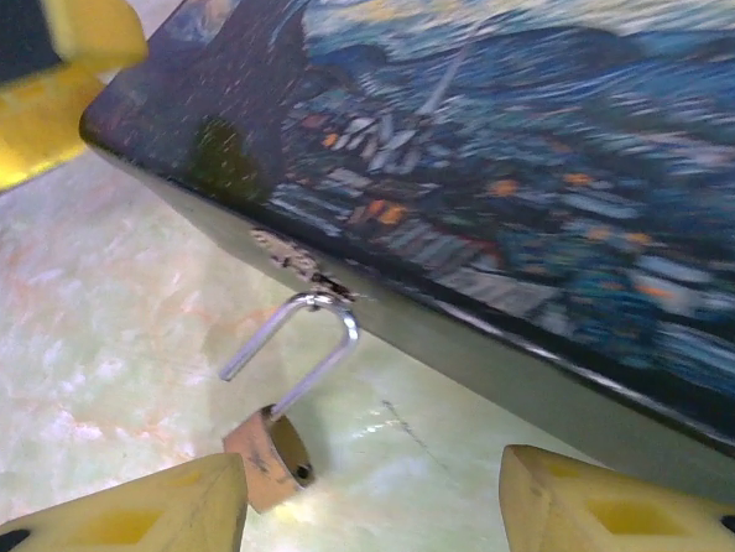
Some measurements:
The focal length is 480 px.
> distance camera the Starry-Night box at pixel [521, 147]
98 mm, roughly.
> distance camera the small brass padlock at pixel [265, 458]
160 mm, roughly.
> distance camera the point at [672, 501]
68 mm, roughly.
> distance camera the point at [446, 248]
94 mm, roughly.
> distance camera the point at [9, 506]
220 mm, roughly.
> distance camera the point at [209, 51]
167 mm, roughly.
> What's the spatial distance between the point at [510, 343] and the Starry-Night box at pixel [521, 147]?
About 41 mm, straight-line.
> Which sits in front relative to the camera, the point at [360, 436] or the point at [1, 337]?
The point at [360, 436] is the nearer one.
